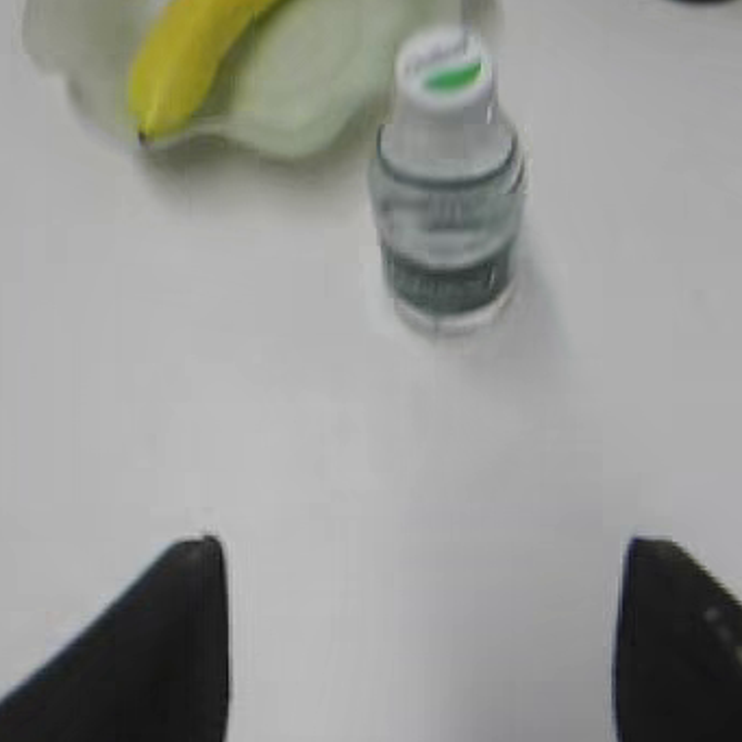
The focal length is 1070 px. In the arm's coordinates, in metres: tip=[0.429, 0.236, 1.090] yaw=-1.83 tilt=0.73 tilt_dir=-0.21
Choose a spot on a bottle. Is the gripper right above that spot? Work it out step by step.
Bottle: pixel (449, 162)
Spot straight below the gripper: (435, 707)
Offset right in the picture ≈ 0.006 m
Offset up in the picture ≈ 0.166 m
Picture right, in the arm's axes = (cos(yaw), sin(yaw)) = (cos(-1.83), sin(-1.83)) = (-0.256, -0.967)
Picture up, in the arm's axes = (-sin(yaw), cos(yaw)) = (0.967, -0.256)
Move = offset right × picture right + offset up × picture up = 0.006 × (-0.256, -0.967) + 0.166 × (0.967, -0.256) = (0.159, -0.048) m
Goal = tip + move = (0.429, 0.236) + (0.159, -0.048) = (0.588, 0.188) m
Distance to move = √(0.159² + (-0.048)²) = 0.166 m
Lined up (within 0.02 m)? 0.166 ≥ 0.02, so no
